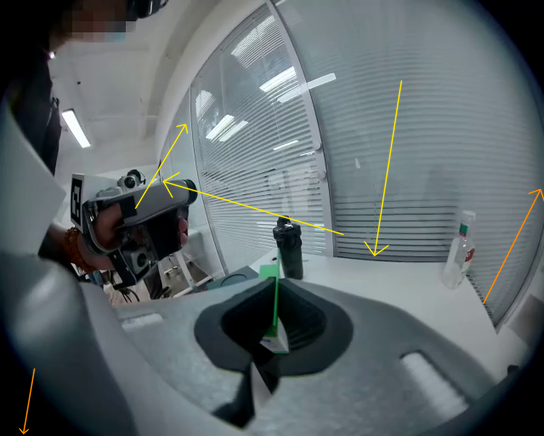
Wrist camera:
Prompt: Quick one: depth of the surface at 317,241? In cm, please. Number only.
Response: 55.9

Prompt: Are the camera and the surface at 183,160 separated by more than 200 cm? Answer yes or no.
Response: No.

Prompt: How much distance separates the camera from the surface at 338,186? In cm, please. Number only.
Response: 44.8

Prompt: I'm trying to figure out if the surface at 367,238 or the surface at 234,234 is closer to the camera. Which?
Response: surface at 367,238

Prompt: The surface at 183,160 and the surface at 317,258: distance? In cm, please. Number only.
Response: 175.3

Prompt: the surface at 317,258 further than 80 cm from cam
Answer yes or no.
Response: No.

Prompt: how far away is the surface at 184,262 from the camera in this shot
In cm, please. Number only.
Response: 148.5

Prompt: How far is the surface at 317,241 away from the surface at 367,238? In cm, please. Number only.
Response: 21.3

